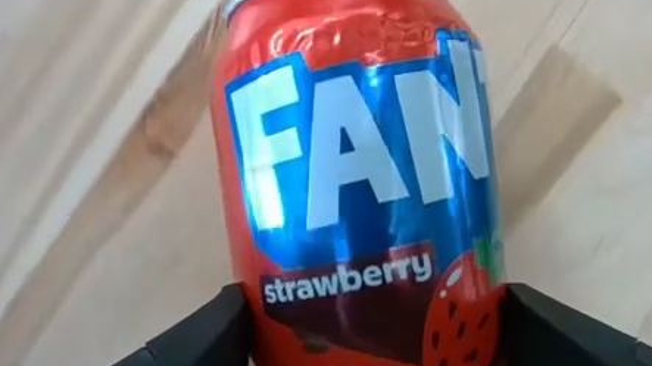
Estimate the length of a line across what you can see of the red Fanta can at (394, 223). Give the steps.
Physical size ≈ 5.6 cm
Opposite edges: (230, 240), (498, 214)
Apparent size = √((498 − 230)² + (240 − 214)²) = 269 px
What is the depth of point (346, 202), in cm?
8.7
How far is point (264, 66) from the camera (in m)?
0.090
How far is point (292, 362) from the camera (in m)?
0.092
